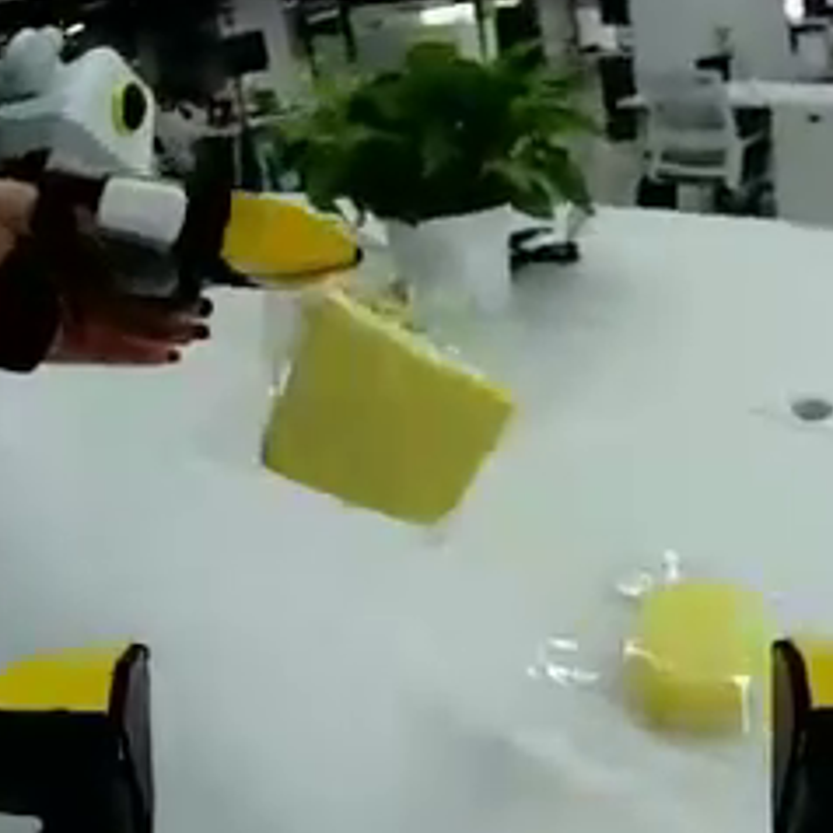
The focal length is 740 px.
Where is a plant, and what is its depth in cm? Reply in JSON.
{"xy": [449, 131], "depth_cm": 77.2}
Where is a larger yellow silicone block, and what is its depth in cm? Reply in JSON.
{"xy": [379, 425], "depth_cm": 26.5}
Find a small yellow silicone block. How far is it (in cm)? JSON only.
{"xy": [701, 645], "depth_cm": 31.8}
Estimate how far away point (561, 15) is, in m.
5.41
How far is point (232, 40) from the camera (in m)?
5.48
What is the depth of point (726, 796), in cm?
27.0
